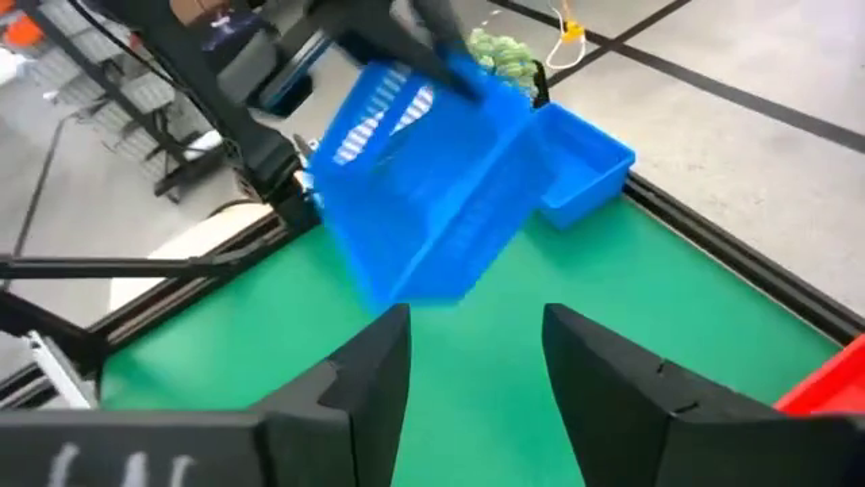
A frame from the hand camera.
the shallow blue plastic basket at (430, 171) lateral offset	left: 14 millimeters
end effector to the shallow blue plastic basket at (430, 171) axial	187 millimeters
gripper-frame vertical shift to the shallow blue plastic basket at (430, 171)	up: 2 millimeters
